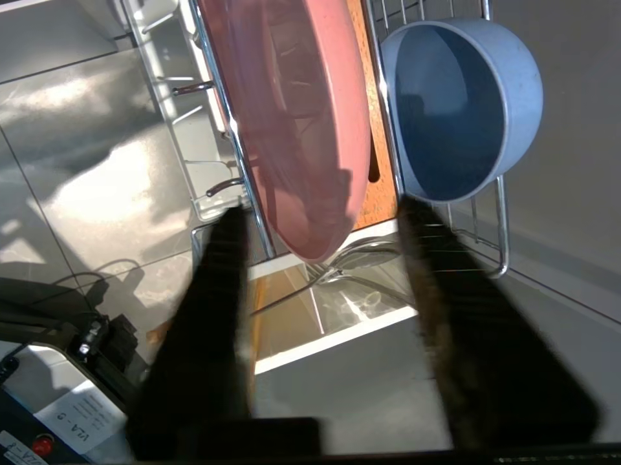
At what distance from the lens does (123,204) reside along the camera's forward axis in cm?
77.2

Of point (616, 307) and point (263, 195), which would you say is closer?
point (263, 195)

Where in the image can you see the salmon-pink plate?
(291,117)

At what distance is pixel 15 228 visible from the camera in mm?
748

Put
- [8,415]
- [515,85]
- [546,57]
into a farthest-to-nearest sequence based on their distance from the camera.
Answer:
1. [8,415]
2. [546,57]
3. [515,85]

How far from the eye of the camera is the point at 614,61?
0.980 feet

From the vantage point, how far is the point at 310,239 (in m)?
0.20

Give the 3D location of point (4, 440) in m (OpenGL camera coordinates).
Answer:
(-0.455, -0.309, -0.596)

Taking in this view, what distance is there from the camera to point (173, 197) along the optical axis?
30.96 inches

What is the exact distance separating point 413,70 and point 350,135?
13.8 cm

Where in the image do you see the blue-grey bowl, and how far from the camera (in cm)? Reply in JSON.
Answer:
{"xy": [460, 110], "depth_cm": 24.9}

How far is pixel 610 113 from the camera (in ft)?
1.03

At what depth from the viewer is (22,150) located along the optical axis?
2.341ft

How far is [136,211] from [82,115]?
189mm

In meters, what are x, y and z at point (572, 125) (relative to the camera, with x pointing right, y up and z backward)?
(0.210, 0.086, -0.347)

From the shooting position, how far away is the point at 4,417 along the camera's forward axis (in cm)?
58.4

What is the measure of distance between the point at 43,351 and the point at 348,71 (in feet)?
2.01

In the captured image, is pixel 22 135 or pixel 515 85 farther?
pixel 22 135

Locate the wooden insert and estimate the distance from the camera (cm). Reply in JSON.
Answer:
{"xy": [379, 168], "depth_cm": 24.2}

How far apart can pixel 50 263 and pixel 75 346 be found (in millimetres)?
252
